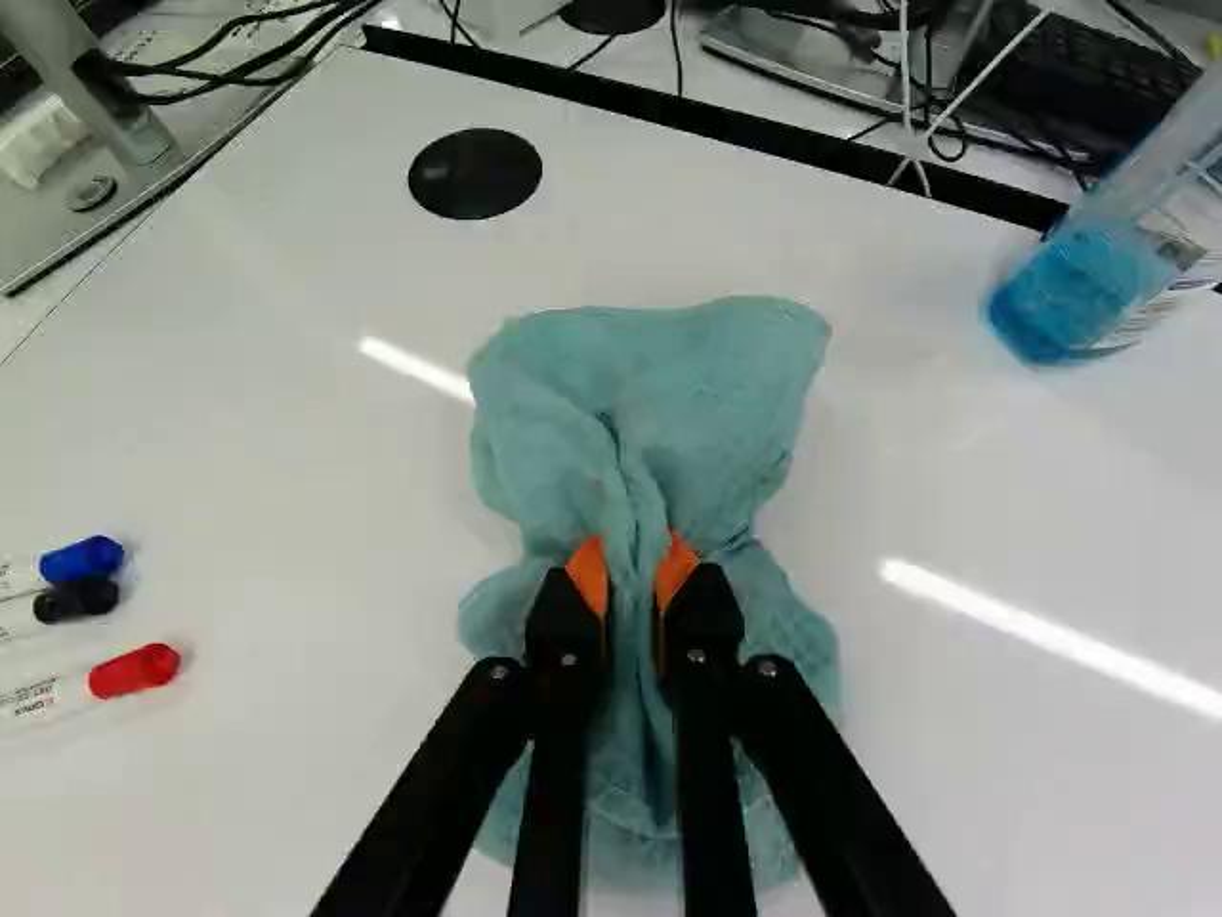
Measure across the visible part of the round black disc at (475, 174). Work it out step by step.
Physical size ~ 9.0 cm
Edges: (409, 174), (541, 174)
Size in pixels = 541 - 409 = 132 px
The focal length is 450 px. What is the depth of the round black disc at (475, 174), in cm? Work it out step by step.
Distance from the camera = focal length * physical size / size in pixels = 450 * 9.0 / 132 = 30.7 cm
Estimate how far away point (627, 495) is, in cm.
15.0
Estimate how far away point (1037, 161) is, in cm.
30.5
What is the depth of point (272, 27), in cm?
44.2
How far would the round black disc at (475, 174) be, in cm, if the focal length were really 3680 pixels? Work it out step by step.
Distance from the camera = focal length * physical size / size in pixels = 3680 * 9.0 / 132 = 250.9 cm
